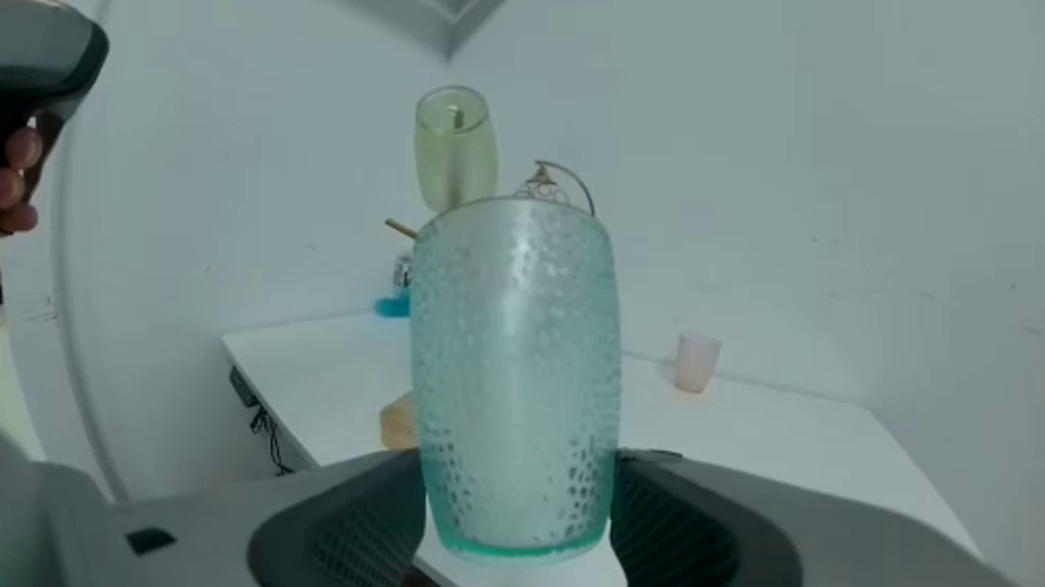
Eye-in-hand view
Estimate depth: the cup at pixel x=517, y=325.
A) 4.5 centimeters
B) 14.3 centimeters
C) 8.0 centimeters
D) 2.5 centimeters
C

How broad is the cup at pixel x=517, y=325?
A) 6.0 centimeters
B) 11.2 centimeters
A

